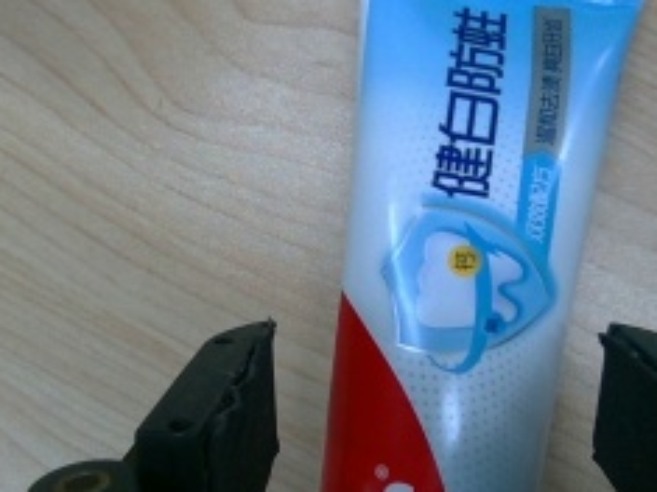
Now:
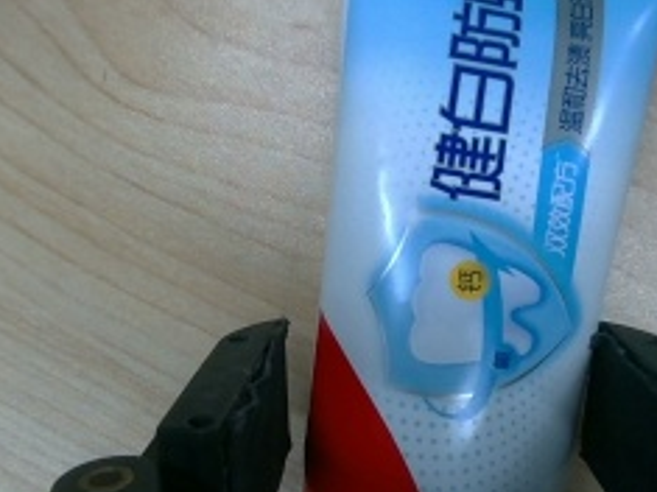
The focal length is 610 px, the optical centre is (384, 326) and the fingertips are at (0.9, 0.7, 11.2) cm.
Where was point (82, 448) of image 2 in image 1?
[130, 420]
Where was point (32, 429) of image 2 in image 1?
[86, 403]
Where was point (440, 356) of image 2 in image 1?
[440, 321]
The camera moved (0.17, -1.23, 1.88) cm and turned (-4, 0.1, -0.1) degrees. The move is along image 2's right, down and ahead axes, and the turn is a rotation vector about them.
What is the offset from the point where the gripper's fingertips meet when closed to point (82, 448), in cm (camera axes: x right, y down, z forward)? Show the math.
Same point in image 1: (130, 420)
Lens distortion: small
Corrected for the turn = (130, 420) rotated by (4, -0.1, 0.1) degrees = (131, 376)
Parallax in y = 376 − 448 = -72 px
Pixels from centre = 376 − 326 = 50 px
Depth = (focal length × move down − pixels from centre × move ahead) / parallax = (610 × (-1.23) − 50 × 1.88) / (-72) = (-750.3 − 94) / (-72) = -844.3 / (-72) = 11.7 cm
Right of the camera = (x − centre x) × depth / focal length = (82 − 384) × 11.7 / 610 = -5.8 cm
Down from the camera = (y − centre y) × depth / focal length = (448 − 326) × 11.7 / 610 = 2.3 cm
From the fingertips = (right, down, depth) − fingertips = (-5.8, 2.3, 11.7) − (0.9, 0.7, 11.2) = (-6.7, 1.6, 0.5) cm
Between the fingers? no
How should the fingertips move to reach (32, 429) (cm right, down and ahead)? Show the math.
Same point in image 1: (86, 403)
Lens distortion: small
Corrected for the turn = (86, 403) rotated by (4, -0.1, 0.1) degrees = (86, 360)
Parallax in y = 360 − 429 = -69 px
Pixels from centre = 360 − 326 = 34 px
Depth = (focal length × move down − pixels from centre × move ahead) / parallax = (610 × (-1.23) − 34 × 1.88) / (-69) = (-750.3 − 63.92) / (-69) = -814.22 / (-69) = 11.8 cm
Right of the camera = (x − centre x) × depth / focal length = (32 − 384) × 11.8 / 610 = -6.8 cm
Down from the camera = (y − centre y) × depth / focal length = (429 − 326) × 11.8 / 610 = 2.0 cm
From the fingertips = (right, down, depth) − fingertips = (-6.8, 2.0, 11.8) − (0.9, 0.7, 11.2) = (-7.7, 1.3, 0.6) cm
Between the fingers? no
